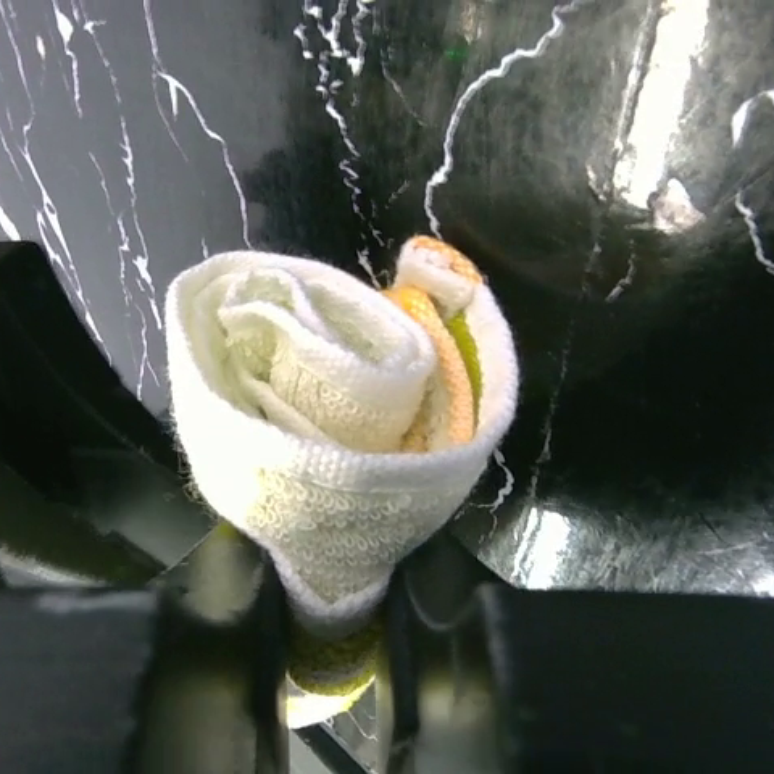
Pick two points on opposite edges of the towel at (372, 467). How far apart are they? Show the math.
True span: about 4.2 cm
Edge pixels: (194, 482), (487, 459)
Span in the image = sqrt((487 - 194)^2 + (482 - 459)^2) = 294 px
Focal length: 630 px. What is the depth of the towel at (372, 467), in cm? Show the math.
Depth = focal length * true span / span in the image = 630 * 4.2 / 294 = 9.0 cm
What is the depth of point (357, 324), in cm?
9.8
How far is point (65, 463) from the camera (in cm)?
15.8
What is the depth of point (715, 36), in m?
0.071
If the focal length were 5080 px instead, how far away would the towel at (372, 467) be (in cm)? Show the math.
Depth = focal length * true span / span in the image = 5080 * 4.2 / 294 = 72.6 cm
